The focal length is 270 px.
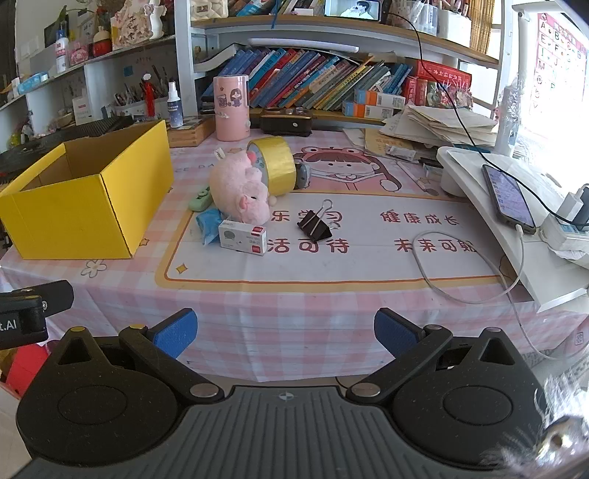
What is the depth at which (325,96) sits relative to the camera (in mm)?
727

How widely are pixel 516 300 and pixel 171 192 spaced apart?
54.3 cm

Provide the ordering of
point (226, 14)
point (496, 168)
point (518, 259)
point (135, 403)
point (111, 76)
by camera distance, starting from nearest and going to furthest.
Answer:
point (135, 403)
point (518, 259)
point (496, 168)
point (226, 14)
point (111, 76)

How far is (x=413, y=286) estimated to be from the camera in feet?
0.921

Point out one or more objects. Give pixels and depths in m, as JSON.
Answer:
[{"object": "pink cylinder", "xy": [231, 106], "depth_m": 0.574}, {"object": "small white box", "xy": [243, 238], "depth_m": 0.308}, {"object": "black binder clip", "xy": [314, 225], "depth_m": 0.340}, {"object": "black case", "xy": [285, 120], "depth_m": 0.635}, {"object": "phone", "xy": [508, 197], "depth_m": 0.317}, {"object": "pink plush pig", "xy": [239, 187], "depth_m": 0.330}]

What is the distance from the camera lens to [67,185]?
23.0 centimetres

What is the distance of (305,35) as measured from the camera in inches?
26.60

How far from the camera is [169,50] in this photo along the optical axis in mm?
787

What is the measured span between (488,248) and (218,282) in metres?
0.380

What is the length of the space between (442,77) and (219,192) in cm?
80.4

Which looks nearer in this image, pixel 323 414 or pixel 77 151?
pixel 323 414

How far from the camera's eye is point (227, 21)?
53.5cm

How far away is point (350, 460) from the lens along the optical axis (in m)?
0.034

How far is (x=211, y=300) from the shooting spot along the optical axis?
26.5 centimetres

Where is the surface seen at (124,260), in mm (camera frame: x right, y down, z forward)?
(-202, 19, 306)

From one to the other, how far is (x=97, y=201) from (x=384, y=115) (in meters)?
0.745

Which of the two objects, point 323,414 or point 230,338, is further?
point 230,338

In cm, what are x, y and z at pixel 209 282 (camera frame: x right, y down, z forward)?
(-8.0, 4.0, 28.4)
